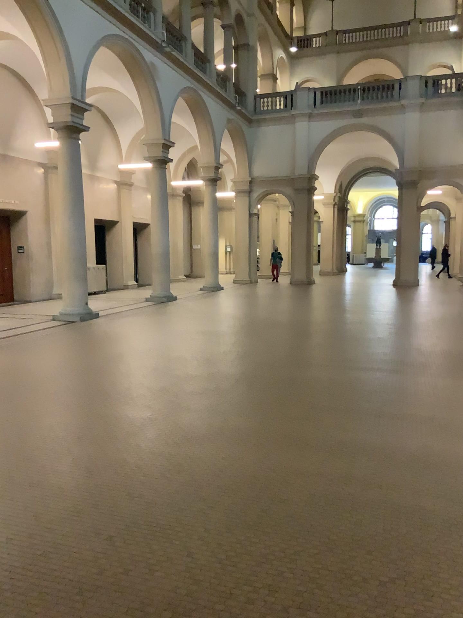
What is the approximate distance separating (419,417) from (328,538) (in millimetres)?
2203

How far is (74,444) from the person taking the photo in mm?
4051

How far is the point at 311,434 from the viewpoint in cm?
425

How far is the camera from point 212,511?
3.03m

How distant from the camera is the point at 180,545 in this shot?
2684 mm

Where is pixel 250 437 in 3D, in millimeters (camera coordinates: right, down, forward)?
(166, 1104, 4203)

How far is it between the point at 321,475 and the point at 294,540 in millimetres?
826

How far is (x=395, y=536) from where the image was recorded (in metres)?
2.77

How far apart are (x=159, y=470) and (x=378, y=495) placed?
57.8 inches

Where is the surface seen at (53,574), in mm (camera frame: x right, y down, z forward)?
(-846, 1297, 2443)

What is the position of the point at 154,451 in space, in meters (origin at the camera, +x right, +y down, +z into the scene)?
(-0.58, 1.13, 3.89)

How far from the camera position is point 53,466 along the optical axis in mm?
3660

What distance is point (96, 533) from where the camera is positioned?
2799 mm

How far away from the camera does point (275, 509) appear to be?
3057 mm

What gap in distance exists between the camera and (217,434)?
13.9 feet
